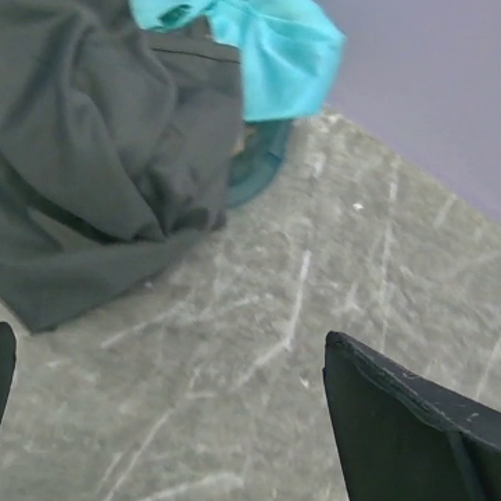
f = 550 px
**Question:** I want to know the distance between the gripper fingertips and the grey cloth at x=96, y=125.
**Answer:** Right now, the grey cloth at x=96, y=125 is 20.6cm from the gripper tips.

